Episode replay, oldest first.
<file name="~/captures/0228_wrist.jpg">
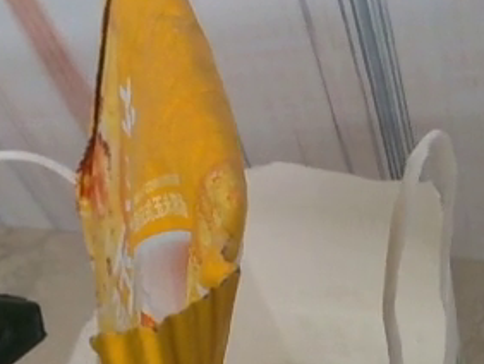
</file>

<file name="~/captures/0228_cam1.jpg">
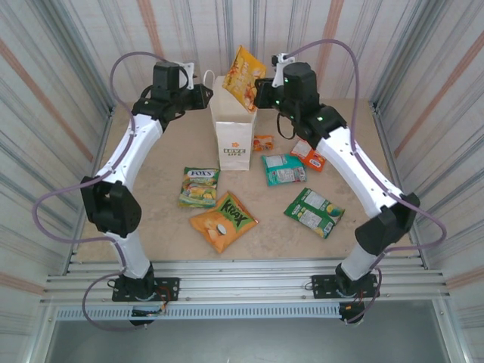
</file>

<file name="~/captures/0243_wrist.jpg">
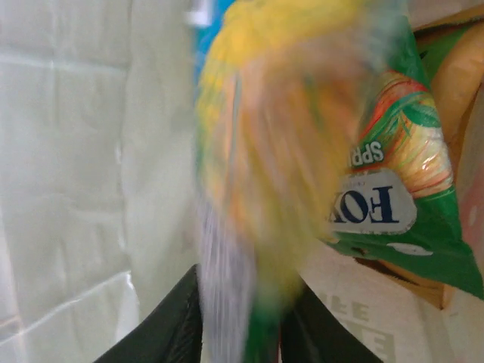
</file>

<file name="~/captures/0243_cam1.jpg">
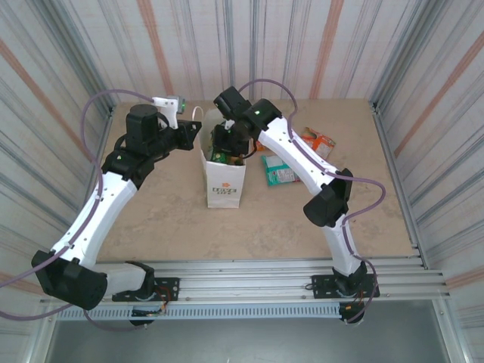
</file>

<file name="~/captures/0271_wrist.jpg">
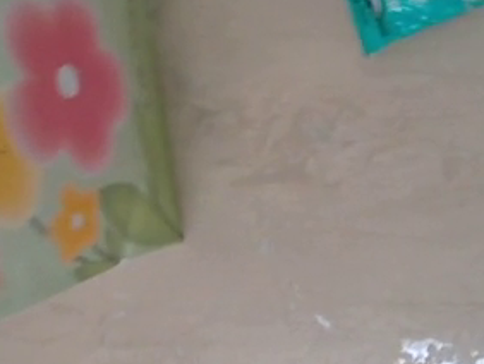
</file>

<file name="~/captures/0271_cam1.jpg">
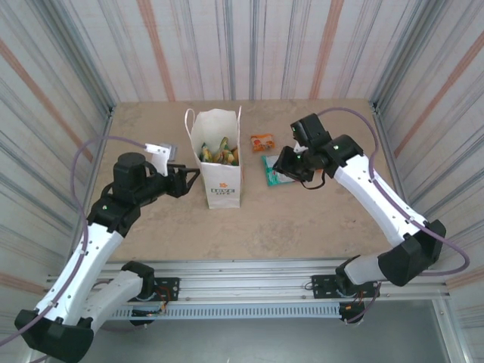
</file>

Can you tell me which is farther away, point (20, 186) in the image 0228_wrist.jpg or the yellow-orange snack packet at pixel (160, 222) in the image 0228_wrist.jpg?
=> The more distant is point (20, 186) in the image 0228_wrist.jpg.
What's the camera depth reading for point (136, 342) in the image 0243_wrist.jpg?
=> Point (136, 342) in the image 0243_wrist.jpg sits about 6 cm away.
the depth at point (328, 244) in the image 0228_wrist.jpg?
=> About 37 cm from the camera.
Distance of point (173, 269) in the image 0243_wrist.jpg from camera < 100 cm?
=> yep
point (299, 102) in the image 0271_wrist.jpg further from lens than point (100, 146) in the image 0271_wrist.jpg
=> yep
